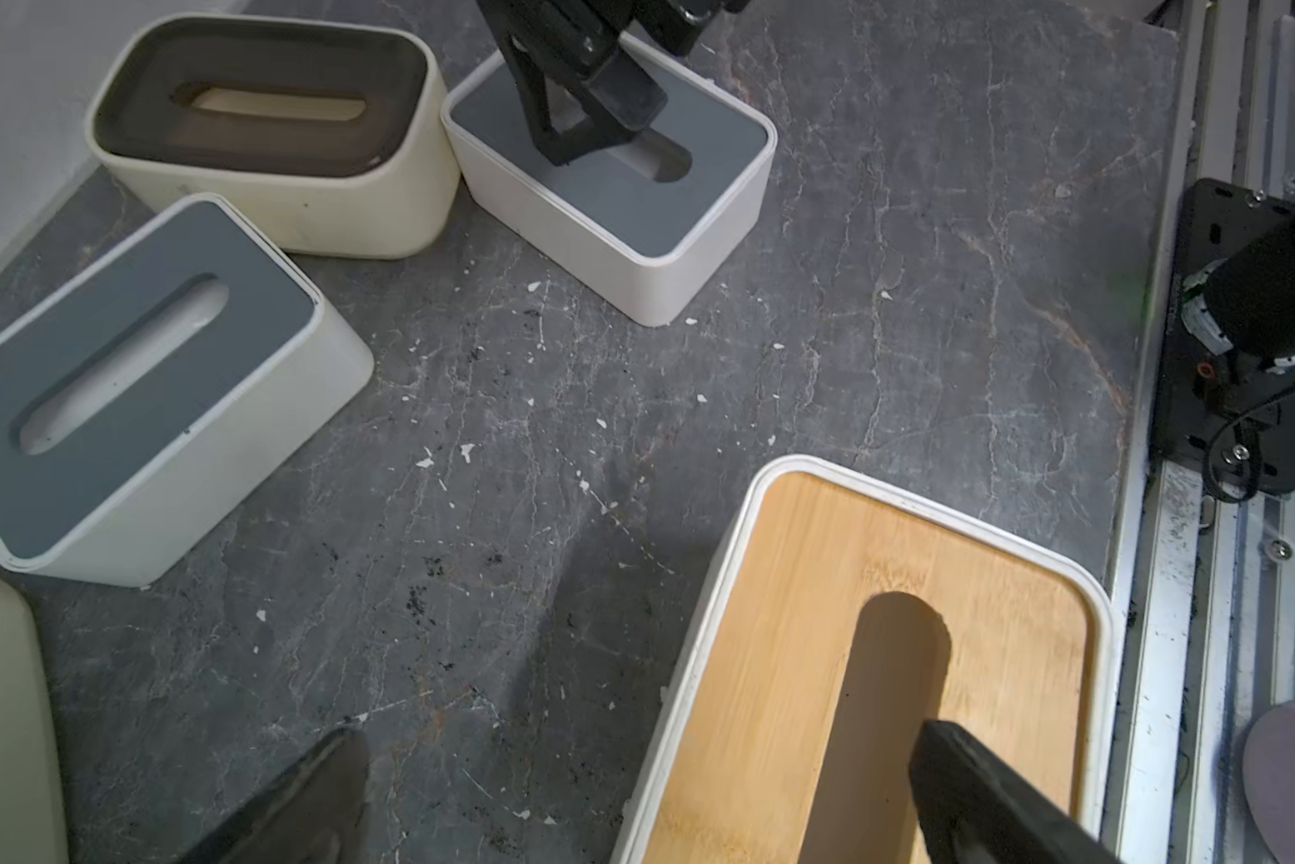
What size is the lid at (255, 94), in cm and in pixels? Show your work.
True span ≈ 18.7 cm
Edges: (110, 83), (414, 108)
Span in pixels = √((414 - 110)² + (108 - 83)²) = 305 px
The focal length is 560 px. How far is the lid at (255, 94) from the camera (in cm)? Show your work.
Depth = focal length · true span / span in pixels = 560 · 18.7 / 305 = 34.3 cm
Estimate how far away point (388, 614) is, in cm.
29.9
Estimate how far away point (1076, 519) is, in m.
0.309
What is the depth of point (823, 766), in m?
0.169
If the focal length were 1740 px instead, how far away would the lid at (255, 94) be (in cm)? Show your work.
Depth = focal length · true span / span in pixels = 1740 · 18.7 / 305 = 106.7 cm
